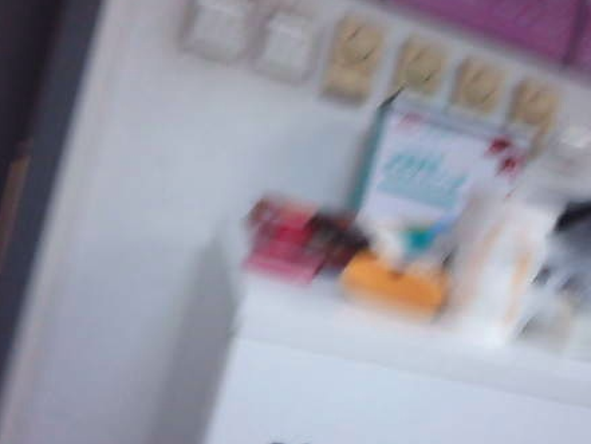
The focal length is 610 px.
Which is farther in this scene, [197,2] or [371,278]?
[197,2]

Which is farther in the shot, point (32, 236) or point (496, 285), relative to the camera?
point (32, 236)

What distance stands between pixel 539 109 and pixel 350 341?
956 mm

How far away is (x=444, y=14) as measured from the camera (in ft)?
3.868

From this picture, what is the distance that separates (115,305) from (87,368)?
12.8 centimetres

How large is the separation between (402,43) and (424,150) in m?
0.265

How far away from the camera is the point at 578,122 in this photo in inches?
49.79

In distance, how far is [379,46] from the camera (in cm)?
117.7

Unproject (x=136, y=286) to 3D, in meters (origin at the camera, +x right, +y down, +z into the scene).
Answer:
(-0.300, 0.122, 1.180)

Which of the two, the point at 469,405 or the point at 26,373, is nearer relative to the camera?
the point at 469,405

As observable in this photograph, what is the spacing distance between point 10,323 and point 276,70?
668 millimetres

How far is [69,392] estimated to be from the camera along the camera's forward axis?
117.8cm

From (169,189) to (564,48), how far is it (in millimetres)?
849

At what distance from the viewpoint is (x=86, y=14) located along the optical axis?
3.675 feet

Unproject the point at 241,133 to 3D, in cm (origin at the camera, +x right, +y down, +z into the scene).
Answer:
(-10.2, -17.0, 117.9)

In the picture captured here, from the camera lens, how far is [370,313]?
0.525 metres

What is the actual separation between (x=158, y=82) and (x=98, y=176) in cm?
20.5

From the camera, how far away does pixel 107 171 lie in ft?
3.788

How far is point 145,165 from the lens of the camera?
1164 millimetres

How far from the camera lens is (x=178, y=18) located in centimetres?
114.1

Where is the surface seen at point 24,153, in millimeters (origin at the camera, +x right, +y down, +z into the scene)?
(-481, -122, 1135)
